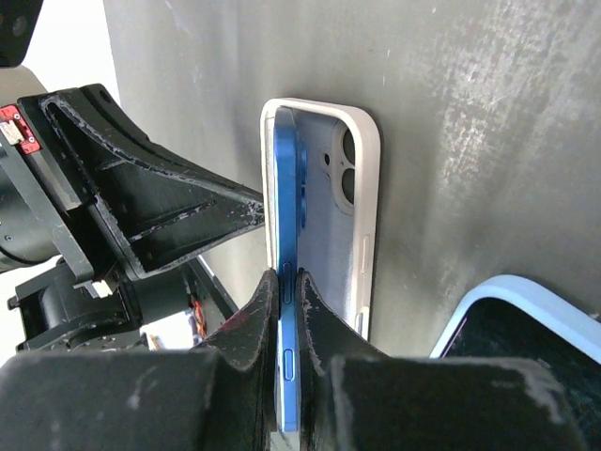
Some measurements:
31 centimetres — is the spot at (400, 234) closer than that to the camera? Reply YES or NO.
YES
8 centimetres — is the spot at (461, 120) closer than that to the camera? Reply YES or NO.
NO
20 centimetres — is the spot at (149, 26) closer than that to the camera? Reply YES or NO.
NO
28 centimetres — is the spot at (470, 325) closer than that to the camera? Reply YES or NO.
YES
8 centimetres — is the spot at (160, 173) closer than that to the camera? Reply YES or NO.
NO
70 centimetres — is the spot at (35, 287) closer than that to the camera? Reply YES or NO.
YES
